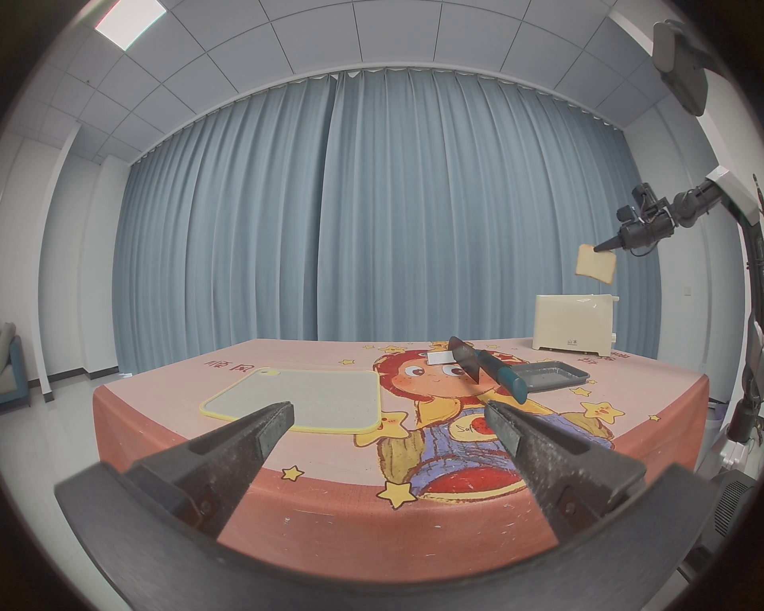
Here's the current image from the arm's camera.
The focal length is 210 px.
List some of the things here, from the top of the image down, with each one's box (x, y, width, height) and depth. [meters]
knife with green handle: [448, 337, 80, 67], 0.339 m
gray rectangular tray: [511, 361, 78, 32], 0.307 m
white cutting board: [200, 368, 181, 66], 0.271 m

